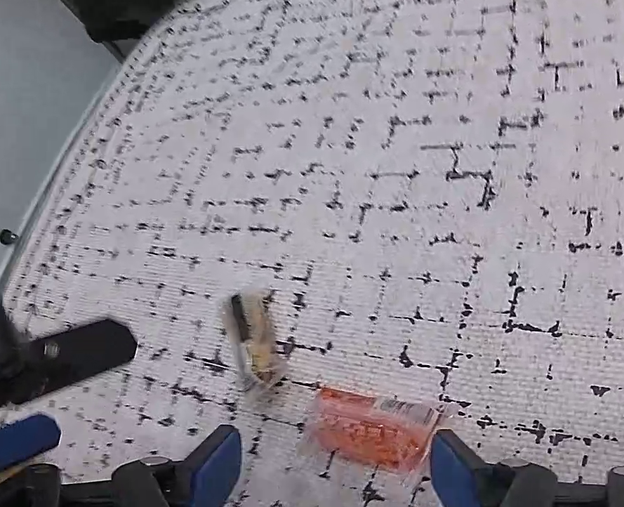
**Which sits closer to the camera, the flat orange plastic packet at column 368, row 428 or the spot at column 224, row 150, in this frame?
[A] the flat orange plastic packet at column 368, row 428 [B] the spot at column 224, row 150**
A

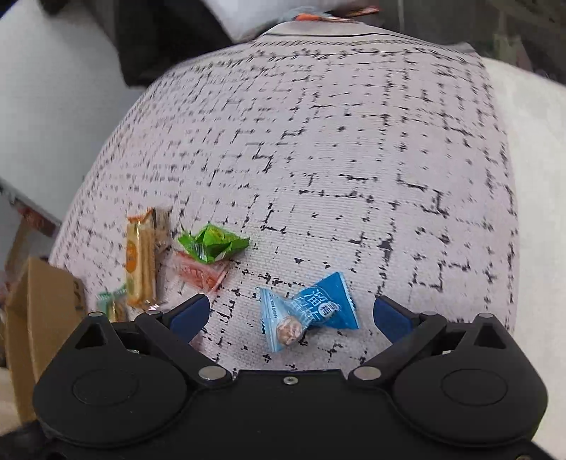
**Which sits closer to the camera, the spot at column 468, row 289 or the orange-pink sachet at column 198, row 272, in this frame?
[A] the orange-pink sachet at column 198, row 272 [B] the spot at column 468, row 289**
B

